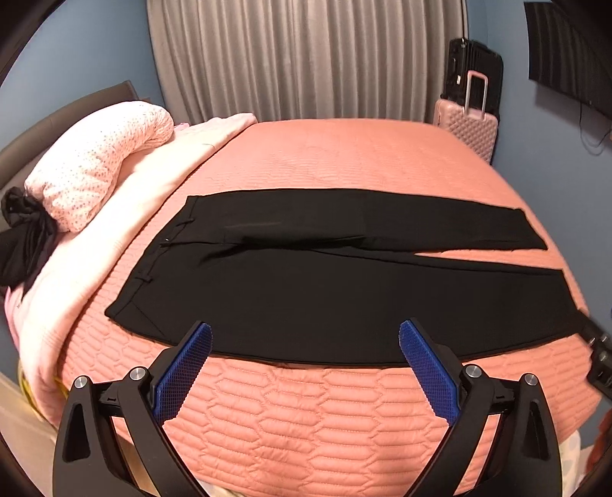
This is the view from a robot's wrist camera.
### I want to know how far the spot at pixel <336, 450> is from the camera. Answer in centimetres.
17.5

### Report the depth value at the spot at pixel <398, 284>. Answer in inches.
12.5

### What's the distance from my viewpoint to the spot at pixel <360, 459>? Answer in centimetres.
16.5

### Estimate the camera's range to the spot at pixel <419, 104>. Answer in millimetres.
1304

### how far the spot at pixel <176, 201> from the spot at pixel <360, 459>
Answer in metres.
0.660

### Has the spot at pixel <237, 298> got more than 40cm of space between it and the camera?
nope

